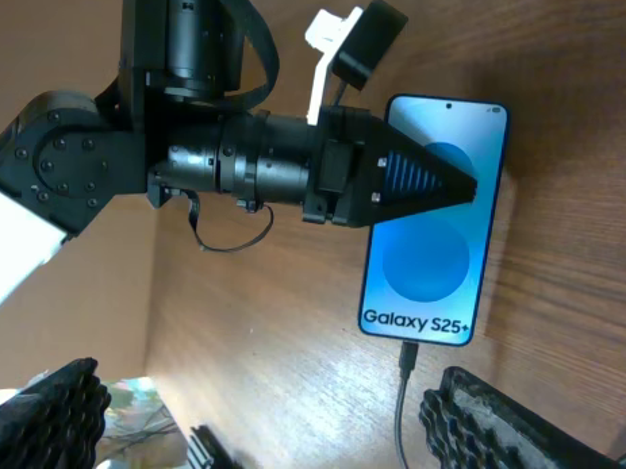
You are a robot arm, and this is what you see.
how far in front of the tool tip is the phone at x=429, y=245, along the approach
7.0 inches
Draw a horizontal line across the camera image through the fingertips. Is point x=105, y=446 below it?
yes
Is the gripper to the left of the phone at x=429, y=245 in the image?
yes
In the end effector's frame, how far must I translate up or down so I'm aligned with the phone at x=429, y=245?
2.2 inches down
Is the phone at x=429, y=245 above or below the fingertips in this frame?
above
